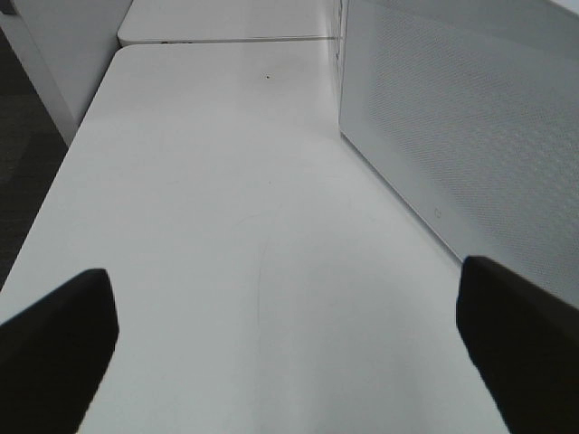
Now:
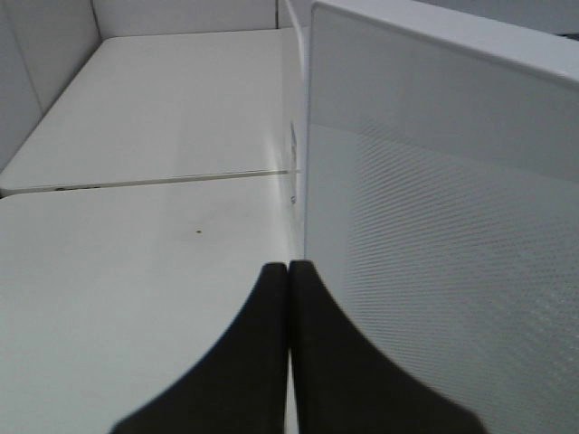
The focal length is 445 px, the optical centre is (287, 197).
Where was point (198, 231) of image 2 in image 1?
[267, 77]
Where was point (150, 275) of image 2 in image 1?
[236, 102]
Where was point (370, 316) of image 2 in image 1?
[379, 116]
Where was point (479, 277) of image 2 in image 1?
[432, 74]
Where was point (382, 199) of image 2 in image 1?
[390, 35]
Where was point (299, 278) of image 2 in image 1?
on the gripper
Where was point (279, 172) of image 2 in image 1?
[328, 37]
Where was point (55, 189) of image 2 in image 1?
[161, 42]
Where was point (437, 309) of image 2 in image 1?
[413, 100]
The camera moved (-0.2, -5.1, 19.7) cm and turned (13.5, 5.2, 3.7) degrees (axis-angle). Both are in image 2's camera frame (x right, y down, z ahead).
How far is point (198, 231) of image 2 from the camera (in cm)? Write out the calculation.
Same point in image 1: (267, 77)
Lens distortion: small
Corrected for the turn = (267, 77) rotated by (-13.5, -5.2, -3.7) degrees = (223, 187)
Shift in y = 187 - 231 = -44 px
Pixels from centre = 187 - 197 = -10 px
Depth = (focal length * move down - pixels from centre * move ahead) / shift = (445 * (-5.1) - (-10) * 19.7) / (-44) = (-2269.5 - (-197)) / (-44) = -2072.5 / (-44) = 47.1 cm
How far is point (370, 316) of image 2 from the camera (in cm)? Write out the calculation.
Same point in image 1: (379, 116)
Lens distortion: small
Corrected for the turn = (379, 116) rotated by (-13.5, -5.2, -3.7) degrees = (334, 218)
Shift in y = 218 - 316 = -98 px
Pixels from centre = 218 - 197 = 21 px
Depth = (focal length * move down - pixels from centre * move ahead) / shift = (445 * (-5.1) - 21 * 19.7) / (-98) = (-2269.5 - 413.7) / (-98) = -2683.2 / (-98) = 27.4 cm
